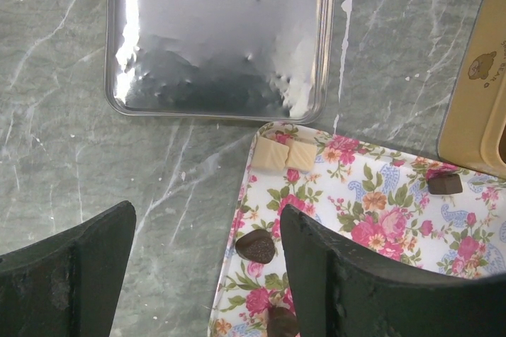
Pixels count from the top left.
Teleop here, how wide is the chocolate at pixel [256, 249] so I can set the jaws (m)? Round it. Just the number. 0.03
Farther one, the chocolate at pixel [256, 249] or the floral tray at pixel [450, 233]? floral tray
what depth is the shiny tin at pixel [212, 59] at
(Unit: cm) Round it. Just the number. 26
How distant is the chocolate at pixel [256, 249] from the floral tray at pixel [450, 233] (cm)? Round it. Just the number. 21
